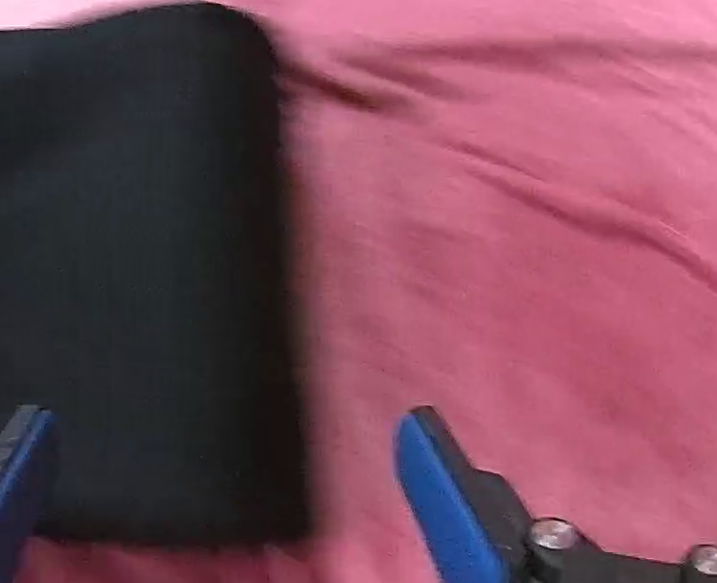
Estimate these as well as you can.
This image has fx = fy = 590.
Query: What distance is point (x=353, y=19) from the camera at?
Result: 0.261 m
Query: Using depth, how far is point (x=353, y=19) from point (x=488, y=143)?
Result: 0.088 m
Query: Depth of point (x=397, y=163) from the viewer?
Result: 0.237 m
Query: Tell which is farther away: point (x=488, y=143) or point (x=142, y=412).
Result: point (x=488, y=143)
